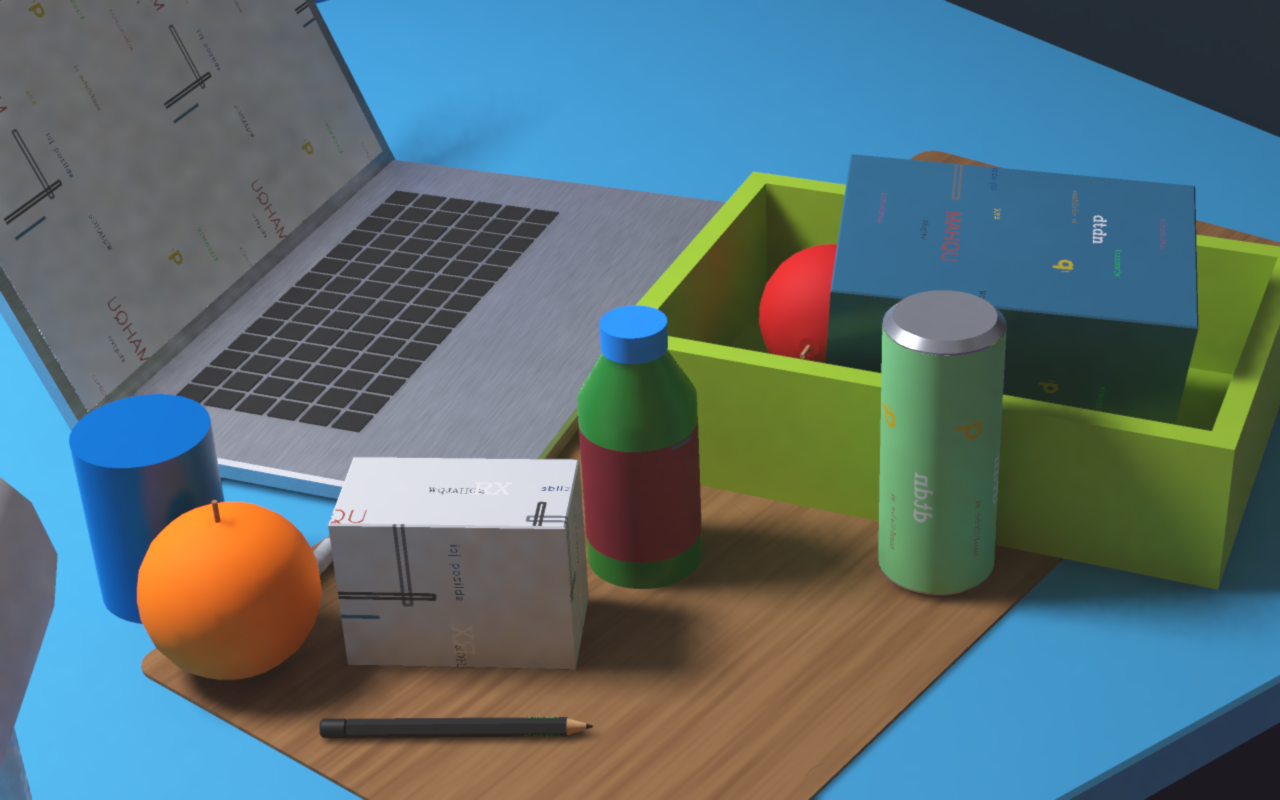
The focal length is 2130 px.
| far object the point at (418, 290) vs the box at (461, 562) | The point at (418, 290) |
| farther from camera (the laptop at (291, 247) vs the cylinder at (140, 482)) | The laptop |
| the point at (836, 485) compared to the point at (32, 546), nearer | The point at (32, 546) |
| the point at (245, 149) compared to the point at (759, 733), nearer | The point at (759, 733) |
